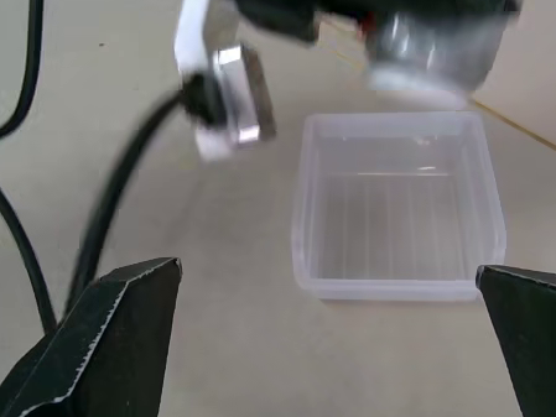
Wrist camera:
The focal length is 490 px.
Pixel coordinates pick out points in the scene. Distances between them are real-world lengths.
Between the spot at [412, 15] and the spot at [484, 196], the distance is 14.8 centimeters.
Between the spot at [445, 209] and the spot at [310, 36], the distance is 14.5 centimeters.
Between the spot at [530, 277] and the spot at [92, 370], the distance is 7.1 centimeters.
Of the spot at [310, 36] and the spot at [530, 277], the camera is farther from the spot at [310, 36].
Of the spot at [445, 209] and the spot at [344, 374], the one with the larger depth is the spot at [445, 209].
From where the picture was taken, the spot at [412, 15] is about 16.3 centimeters away.
